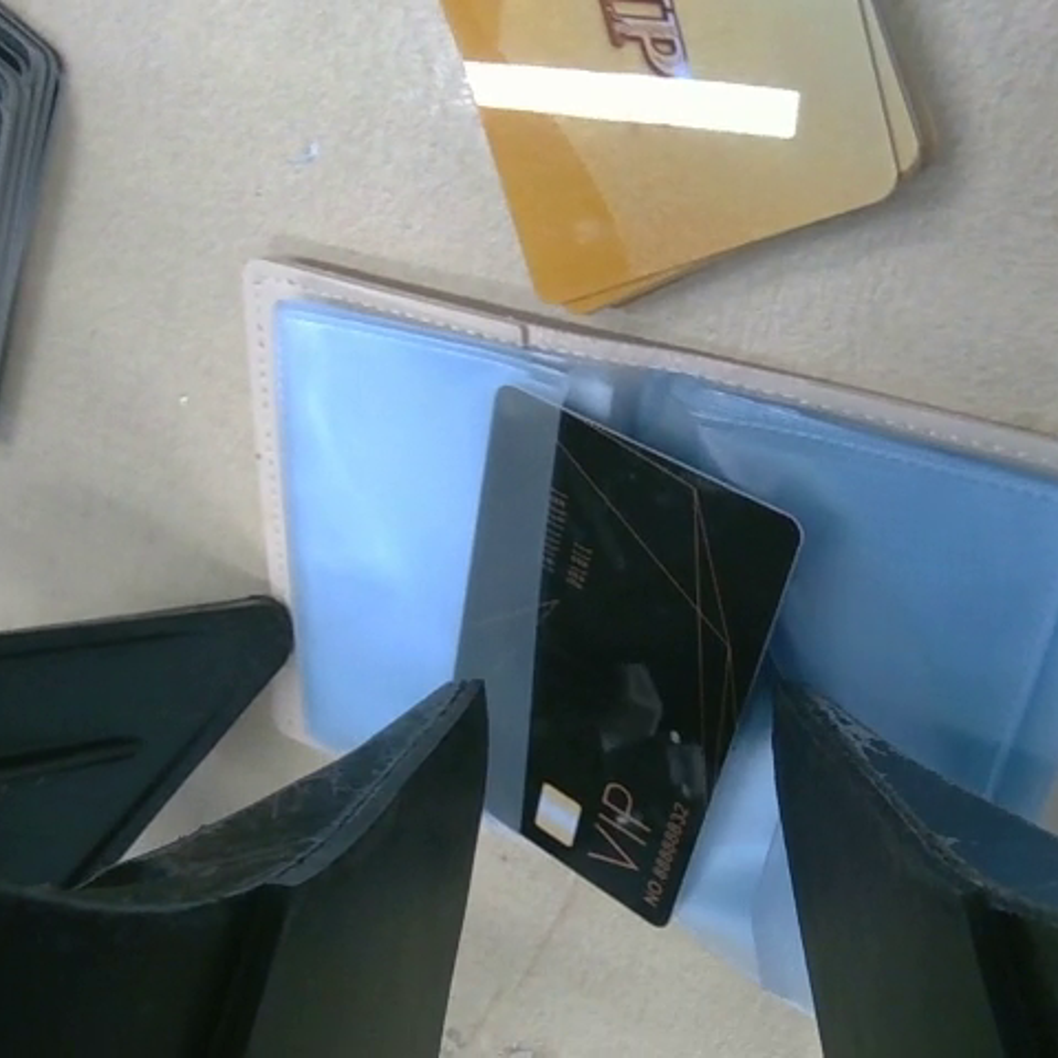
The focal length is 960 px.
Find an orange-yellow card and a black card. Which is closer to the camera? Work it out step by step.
Orange-yellow card: at (682, 115), depth ~ 12.4 cm
Black card: at (671, 552), depth ~ 14.7 cm
Comparison: 12.4 < 14.7
Closer to the camera: orange-yellow card
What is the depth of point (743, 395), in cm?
14.4
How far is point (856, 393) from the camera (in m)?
0.138
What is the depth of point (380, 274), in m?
0.165
